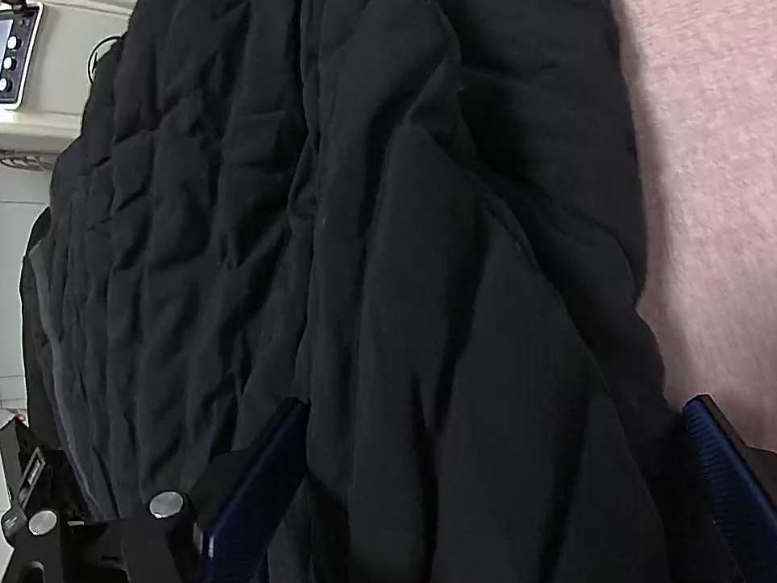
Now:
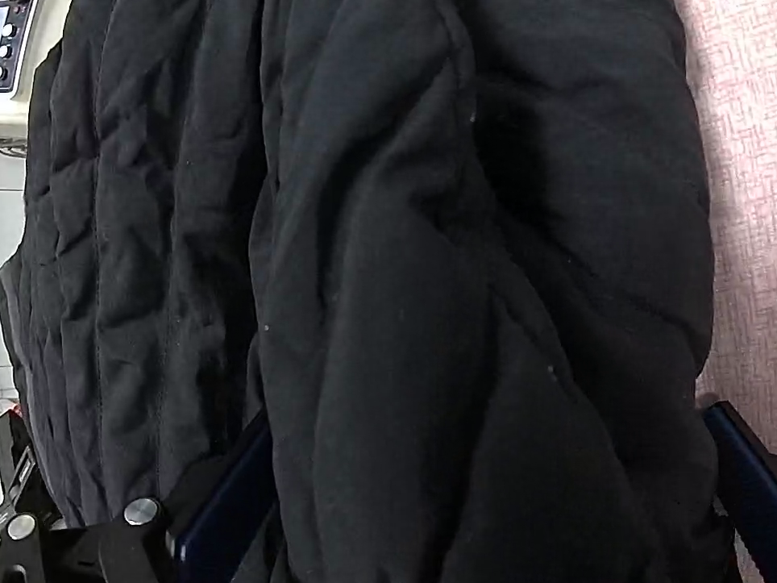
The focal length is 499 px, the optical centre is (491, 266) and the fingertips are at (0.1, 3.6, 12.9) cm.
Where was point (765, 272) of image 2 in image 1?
[692, 210]
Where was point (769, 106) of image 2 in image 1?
[689, 82]
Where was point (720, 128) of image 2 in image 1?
[651, 102]
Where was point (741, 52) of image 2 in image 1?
[667, 43]
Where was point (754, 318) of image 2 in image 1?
[687, 248]
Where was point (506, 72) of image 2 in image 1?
[483, 62]
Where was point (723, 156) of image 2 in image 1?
[654, 122]
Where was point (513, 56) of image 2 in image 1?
[489, 50]
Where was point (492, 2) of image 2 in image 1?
[473, 10]
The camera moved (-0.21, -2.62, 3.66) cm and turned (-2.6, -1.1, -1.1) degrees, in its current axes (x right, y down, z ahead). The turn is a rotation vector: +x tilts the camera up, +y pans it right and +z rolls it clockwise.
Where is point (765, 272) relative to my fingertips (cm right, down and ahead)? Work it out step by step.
In image 1: (692, 210)
Lens distortion: large, but it has little effect on this depth
With the camera's turn undone = (692, 210) rotated by (2.6, 1.1, 1.1) degrees = (706, 190)
Disparity in y = 190 − 272 = -82 px
Pixels from centre = 190 − 266 = -76 px
Depth = (focal length × move down − pixels from centre × move ahead) / disparity = (499 × (-2.62) − (-76) × 3.66) / (-82) = (-1307.38 − (-278.16)) / (-82) = -1029.22 / (-82) = 12.6 cm
Right of the camera ≈ 7.7 cm
Down from the camera ≈ 0.2 cm
Offset = (right, down, depth) − fingertips = (7.7, 0.2, 12.6) − (0.1, 3.6, 12.9) = (7.6, -3.4, -0.3) cm
Would the fingertips close on that exact spot? no
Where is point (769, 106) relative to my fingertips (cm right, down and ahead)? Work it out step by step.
In image 1: (689, 82)
Lens distortion: too large to triangulate
Depth by eye ≈ 11.6 cm
Right of the camera ≈ 7.6 cm
Down from the camera ≈ -4.4 cm
Offset = (right, down, depth) − fingertips = (7.6, -4.4, 11.6) − (0.1, 3.6, 12.9) = (7.5, -8.0, -1.3) cm
Would the fingertips close on that exact spot? no
